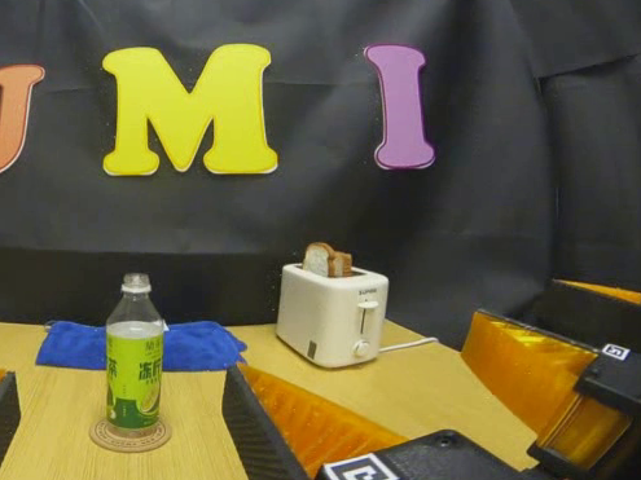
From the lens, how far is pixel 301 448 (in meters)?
0.110

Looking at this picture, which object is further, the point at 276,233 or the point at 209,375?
the point at 276,233

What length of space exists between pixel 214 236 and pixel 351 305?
30.2 cm

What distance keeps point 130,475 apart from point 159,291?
0.455 meters

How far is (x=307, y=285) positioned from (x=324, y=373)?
0.526 feet

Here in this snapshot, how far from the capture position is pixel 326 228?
829 millimetres

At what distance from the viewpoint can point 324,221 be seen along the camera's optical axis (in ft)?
2.702

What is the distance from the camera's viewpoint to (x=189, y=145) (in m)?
0.711

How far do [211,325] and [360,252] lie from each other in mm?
350

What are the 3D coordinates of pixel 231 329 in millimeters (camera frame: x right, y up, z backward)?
(-162, -196, -767)

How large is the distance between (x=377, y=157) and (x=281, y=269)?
0.321 m

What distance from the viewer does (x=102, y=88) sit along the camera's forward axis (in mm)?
646

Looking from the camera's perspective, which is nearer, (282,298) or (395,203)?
(282,298)

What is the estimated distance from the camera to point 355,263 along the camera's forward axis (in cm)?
87.3

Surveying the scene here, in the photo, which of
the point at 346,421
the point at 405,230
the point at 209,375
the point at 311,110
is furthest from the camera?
the point at 405,230

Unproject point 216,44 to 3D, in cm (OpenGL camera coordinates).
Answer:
(-17.3, 44.1, -71.9)

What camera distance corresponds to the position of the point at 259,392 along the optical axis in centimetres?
13.8

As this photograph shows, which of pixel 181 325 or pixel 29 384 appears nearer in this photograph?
pixel 29 384

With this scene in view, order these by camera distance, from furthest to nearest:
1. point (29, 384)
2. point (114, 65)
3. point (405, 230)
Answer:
point (405, 230) → point (114, 65) → point (29, 384)

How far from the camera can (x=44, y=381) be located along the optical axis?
430mm

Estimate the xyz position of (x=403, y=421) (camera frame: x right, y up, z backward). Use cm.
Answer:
(13.3, -24.9, -47.3)

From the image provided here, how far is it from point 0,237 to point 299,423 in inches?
28.69

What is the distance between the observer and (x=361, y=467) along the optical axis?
8.8 cm
